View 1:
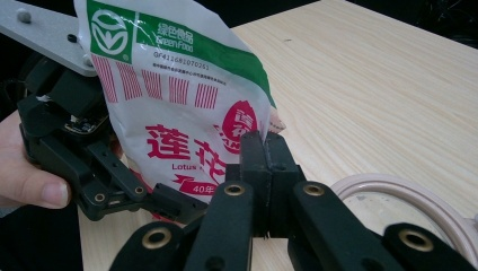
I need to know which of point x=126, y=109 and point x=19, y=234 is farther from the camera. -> point x=19, y=234
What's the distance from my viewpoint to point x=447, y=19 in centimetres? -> about 148 cm
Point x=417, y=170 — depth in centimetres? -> about 25 cm
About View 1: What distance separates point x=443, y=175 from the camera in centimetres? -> about 24 cm
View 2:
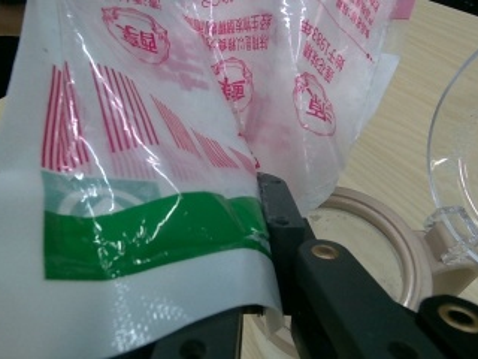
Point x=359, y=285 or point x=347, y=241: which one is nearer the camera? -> point x=359, y=285
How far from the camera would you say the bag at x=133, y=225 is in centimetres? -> about 7 cm
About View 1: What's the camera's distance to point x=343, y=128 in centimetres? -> about 29 cm
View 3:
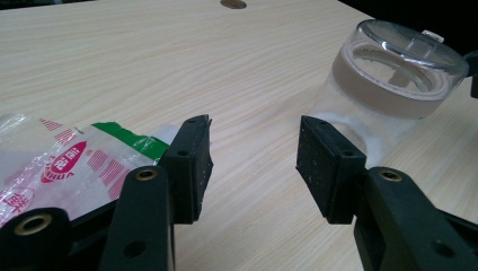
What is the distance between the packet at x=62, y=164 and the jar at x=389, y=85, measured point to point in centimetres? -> about 21 cm
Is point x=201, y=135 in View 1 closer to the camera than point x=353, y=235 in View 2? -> yes
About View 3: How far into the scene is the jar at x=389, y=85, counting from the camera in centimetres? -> about 16 cm
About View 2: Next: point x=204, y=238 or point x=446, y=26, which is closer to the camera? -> point x=204, y=238
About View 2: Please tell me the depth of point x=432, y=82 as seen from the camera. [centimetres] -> about 35 cm
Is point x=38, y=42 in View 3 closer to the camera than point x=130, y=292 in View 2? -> no
